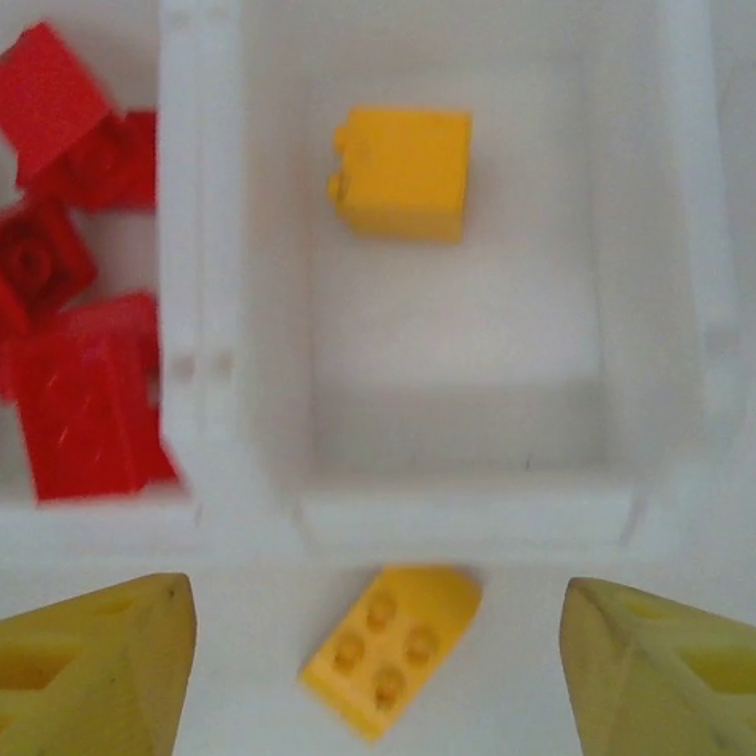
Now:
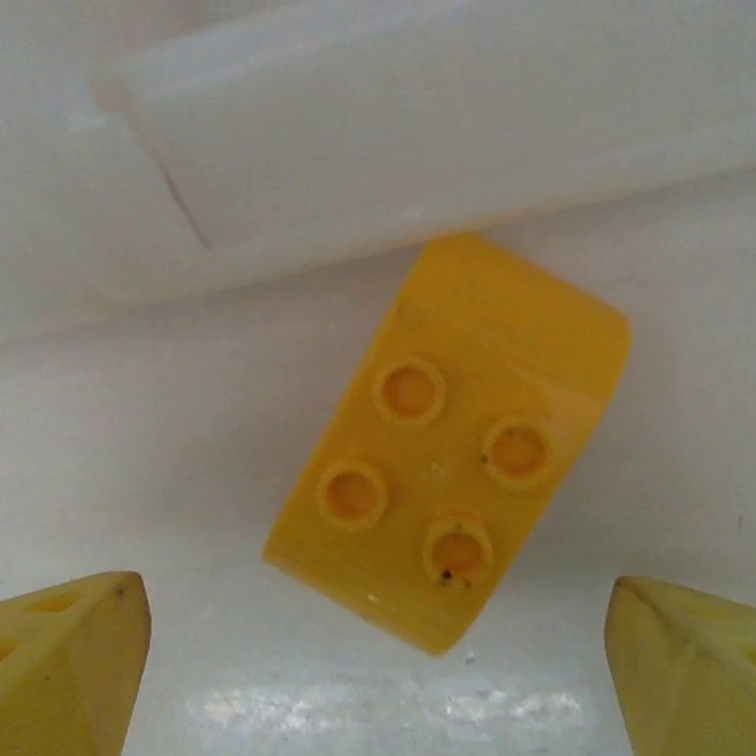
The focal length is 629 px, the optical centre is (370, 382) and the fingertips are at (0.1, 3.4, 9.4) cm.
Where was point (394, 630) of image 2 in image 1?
[354, 724]
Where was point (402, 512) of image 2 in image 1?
[367, 670]
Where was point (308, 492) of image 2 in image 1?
[324, 658]
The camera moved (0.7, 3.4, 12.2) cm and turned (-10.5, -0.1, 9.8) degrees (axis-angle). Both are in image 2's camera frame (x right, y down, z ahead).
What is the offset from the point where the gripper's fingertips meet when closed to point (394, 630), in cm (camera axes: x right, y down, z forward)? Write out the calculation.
In image 1: (354, 724)
Lens distortion: too large to triangulate
Depth ~ 9.2 cm
Right of the camera = (x - centre x) * depth / focal length = (394 - 370) * 9.2 / 629 = 0.4 cm
Down from the camera = (y - centre y) * depth / focal length = (630 - 382) * 9.2 / 629 = 3.6 cm
From the fingertips = (right, down, depth) - fingertips = (0.4, 3.6, 9.2) - (0.1, 3.4, 9.4) = (0.3, 0.2, -0.2) cm
Between the fingers? yes
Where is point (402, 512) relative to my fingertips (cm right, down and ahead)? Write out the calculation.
In image 1: (367, 670)
Lens distortion: small, but the point shifts too little to triangulate reliably
Depth ~ 8.7 cm
Right of the camera = (x - centre x) * depth / focal length = (402 - 370) * 8.7 / 629 = 0.4 cm
Down from the camera = (y - centre y) * depth / focal length = (512 - 382) * 8.7 / 629 = 1.8 cm
From the fingertips = (right, down, depth) - fingertips = (0.4, 1.8, 8.7) - (0.1, 3.4, 9.4) = (0.3, -1.6, -0.7) cm
Between the fingers? maybe
